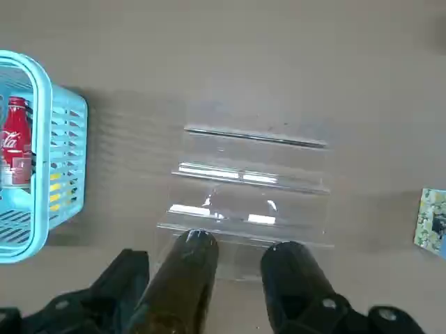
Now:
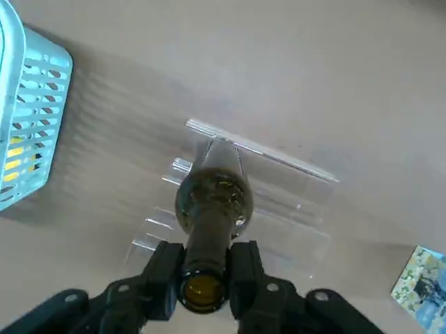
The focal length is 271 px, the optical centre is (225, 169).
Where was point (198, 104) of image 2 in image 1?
[190, 111]
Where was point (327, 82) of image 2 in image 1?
[292, 65]
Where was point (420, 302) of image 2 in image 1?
[440, 238]
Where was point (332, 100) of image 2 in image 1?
[301, 78]
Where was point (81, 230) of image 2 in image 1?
[117, 243]
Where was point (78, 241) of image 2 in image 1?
[117, 253]
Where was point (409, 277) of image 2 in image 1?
[424, 219]
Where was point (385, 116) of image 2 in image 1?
[351, 79]
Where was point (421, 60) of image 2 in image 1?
[367, 26]
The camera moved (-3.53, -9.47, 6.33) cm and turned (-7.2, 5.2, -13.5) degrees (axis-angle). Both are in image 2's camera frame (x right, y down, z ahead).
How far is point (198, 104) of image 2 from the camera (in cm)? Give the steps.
Match in image 1: (190, 111)
Lens distortion: small
With the camera's turn undone = (190, 111) rotated by (7.2, -5.2, 13.5) degrees = (183, 63)
Parallax in y = 63 - 104 = -41 px
Pixels from centre = 63 - 169 = -106 px
Depth = (focal length * move down - pixels from centre * move ahead) / parallax = (271 * (-9.47) - (-106) * 6.33) / (-41) = (-2566.37 - (-670.98)) / (-41) = -1895.39 / (-41) = 46.2 cm
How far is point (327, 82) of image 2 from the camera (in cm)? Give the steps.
Match in image 1: (292, 65)
Lens distortion: small
With the camera's turn undone = (292, 65) rotated by (7.2, -5.2, 13.5) degrees = (296, 44)
Parallax in y = 44 - 82 = -38 px
Pixels from centre = 44 - 169 = -125 px
Depth = (focal length * move down - pixels from centre * move ahead) / parallax = (271 * (-9.47) - (-125) * 6.33) / (-38) = (-2566.37 - (-791.25)) / (-38) = -1775.12 / (-38) = 46.7 cm
